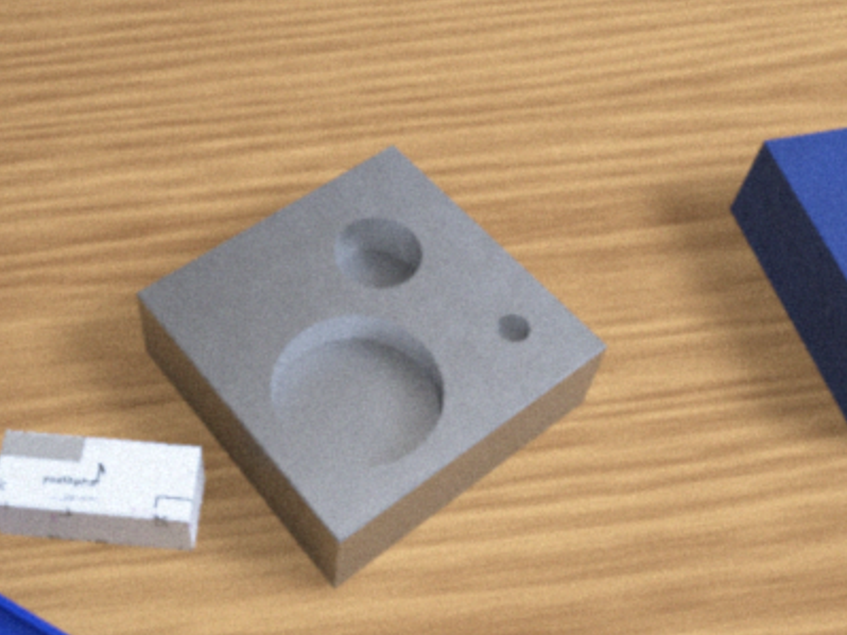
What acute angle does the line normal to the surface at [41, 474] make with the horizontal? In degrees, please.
90

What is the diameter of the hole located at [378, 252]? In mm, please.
26

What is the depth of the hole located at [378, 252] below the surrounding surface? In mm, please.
16

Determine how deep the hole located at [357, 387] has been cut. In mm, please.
12

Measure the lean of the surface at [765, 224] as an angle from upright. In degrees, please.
0

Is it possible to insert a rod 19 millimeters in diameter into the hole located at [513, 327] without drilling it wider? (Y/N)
N

